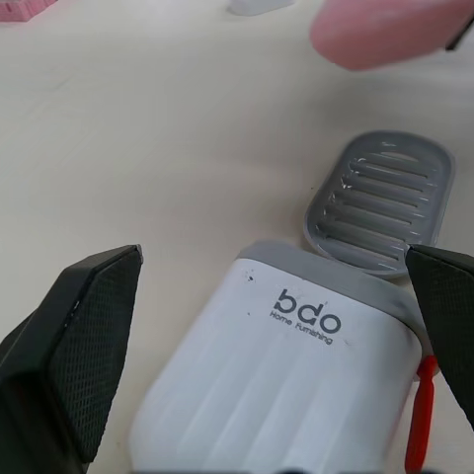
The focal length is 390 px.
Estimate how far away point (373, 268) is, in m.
0.162
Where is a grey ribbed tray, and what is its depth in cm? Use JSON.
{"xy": [380, 203], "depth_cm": 18.3}
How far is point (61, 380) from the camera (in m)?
0.061
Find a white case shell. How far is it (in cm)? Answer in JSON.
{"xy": [278, 364], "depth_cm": 10.3}
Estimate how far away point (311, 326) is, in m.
0.109
